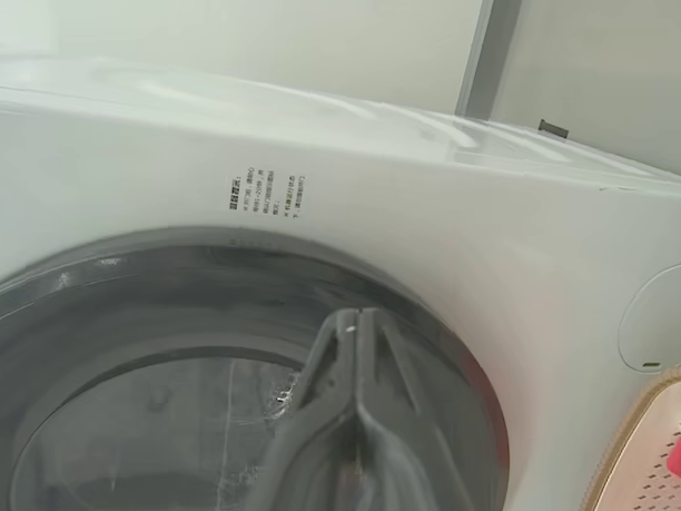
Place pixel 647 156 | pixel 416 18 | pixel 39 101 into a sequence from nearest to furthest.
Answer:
pixel 39 101
pixel 647 156
pixel 416 18

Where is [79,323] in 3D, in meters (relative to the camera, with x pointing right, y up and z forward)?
(-0.175, -0.046, 0.379)

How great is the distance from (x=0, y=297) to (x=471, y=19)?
36.96 inches

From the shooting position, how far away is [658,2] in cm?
69.7

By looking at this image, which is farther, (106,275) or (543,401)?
(543,401)

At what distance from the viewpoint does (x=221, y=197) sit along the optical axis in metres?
0.392

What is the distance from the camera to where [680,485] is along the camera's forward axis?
446mm

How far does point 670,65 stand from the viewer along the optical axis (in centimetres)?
66.4

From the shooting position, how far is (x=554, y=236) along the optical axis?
1.446 ft

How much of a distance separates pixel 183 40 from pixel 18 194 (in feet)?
2.230

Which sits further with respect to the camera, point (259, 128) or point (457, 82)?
point (457, 82)

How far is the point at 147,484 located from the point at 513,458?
34.5 centimetres

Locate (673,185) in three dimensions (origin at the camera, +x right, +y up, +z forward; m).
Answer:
(0.309, 0.066, 0.496)

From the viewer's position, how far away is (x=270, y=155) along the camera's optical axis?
39.0cm

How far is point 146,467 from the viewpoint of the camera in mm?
484

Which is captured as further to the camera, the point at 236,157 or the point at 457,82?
the point at 457,82

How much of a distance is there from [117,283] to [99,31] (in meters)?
0.734

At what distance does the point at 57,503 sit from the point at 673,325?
0.577 m

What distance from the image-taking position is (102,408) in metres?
0.441

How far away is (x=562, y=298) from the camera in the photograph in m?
0.461

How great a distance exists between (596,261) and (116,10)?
850mm

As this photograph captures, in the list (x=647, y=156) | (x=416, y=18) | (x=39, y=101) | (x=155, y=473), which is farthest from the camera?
(x=416, y=18)

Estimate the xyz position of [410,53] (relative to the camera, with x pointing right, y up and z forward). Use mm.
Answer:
(129, 370, 1047)
